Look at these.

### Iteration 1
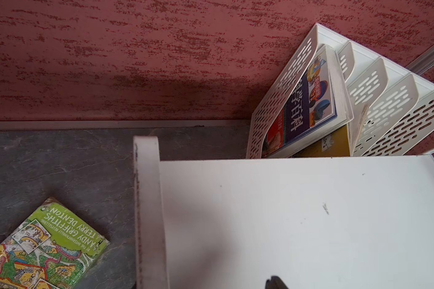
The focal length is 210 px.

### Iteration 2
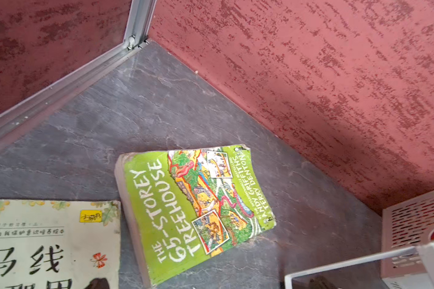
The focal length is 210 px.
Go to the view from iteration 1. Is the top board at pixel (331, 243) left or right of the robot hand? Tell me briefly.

Pretty sure it's right.

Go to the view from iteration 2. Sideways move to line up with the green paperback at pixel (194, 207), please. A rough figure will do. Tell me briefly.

Best guess: 18 mm left.

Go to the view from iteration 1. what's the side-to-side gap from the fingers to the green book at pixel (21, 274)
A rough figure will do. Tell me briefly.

About 298 mm left, I think.

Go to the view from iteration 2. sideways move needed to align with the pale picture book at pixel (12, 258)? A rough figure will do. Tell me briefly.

Maybe 156 mm left.

